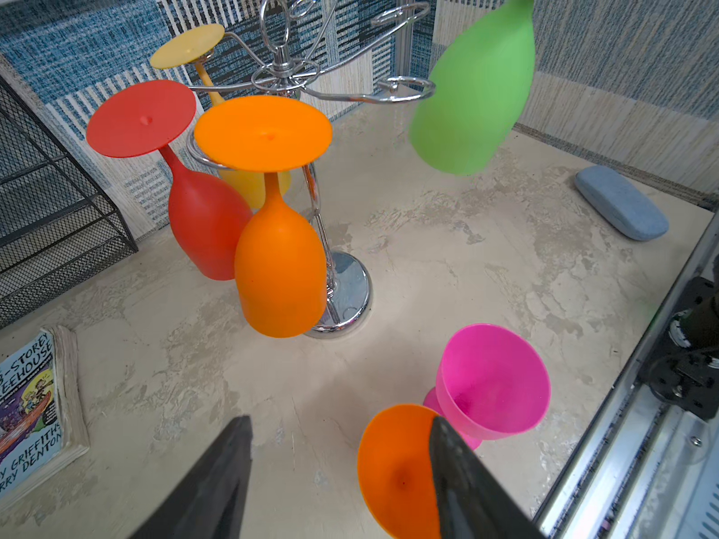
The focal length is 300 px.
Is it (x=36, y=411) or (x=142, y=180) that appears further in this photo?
(x=142, y=180)

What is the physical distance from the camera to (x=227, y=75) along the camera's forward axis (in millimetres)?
558

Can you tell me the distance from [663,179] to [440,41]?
0.551 metres

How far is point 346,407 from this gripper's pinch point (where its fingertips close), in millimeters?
329

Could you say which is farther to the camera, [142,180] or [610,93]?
[610,93]

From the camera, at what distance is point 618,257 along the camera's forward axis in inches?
20.18

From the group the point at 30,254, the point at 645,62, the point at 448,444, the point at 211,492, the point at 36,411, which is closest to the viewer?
the point at 211,492

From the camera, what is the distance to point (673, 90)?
0.534 meters

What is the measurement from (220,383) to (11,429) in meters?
0.268

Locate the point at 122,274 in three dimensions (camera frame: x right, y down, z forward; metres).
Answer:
(-0.441, 0.009, 0.532)

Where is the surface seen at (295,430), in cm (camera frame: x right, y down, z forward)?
(-8.3, 19.4, 38.8)

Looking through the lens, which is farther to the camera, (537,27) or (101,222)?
(537,27)

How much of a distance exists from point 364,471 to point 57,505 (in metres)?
0.411

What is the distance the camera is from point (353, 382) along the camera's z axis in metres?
0.419

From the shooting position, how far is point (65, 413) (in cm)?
37.2

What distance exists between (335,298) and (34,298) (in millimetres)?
525

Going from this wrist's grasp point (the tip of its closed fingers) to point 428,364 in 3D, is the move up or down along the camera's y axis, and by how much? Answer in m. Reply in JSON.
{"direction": "down", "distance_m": 0.075}

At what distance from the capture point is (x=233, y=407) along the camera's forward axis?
406mm

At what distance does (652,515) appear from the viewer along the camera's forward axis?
33.8 centimetres

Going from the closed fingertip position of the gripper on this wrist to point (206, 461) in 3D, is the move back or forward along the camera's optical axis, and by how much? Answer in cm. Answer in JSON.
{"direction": "back", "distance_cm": 2.8}

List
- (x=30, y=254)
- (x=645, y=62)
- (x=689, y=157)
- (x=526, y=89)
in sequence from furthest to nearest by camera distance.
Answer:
(x=689, y=157) → (x=645, y=62) → (x=30, y=254) → (x=526, y=89)

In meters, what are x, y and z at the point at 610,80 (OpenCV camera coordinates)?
(0.463, -0.327, 0.582)

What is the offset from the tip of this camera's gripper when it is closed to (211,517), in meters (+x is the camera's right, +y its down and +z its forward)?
(-0.024, 0.000, -0.035)

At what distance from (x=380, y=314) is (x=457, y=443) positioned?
15.29 inches

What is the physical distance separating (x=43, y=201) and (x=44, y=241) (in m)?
0.067

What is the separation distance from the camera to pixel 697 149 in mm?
560

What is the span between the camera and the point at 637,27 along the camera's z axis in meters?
0.519
